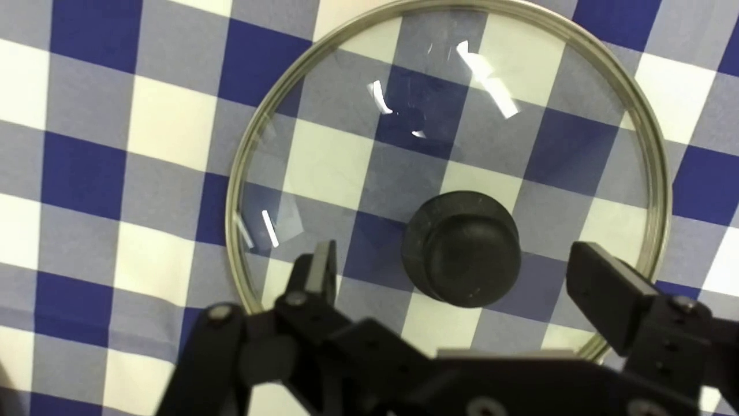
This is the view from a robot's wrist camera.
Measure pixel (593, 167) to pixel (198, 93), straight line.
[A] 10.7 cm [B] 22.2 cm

[B]

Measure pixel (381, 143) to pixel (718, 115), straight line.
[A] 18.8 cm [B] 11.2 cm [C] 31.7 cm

[A]

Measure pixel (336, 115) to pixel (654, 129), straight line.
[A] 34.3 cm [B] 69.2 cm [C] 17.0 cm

[C]

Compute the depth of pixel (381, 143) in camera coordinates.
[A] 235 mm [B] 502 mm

[A]

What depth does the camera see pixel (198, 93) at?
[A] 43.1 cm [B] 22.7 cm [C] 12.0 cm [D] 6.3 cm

[B]

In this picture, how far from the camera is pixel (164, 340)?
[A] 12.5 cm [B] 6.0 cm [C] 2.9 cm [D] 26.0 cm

[D]

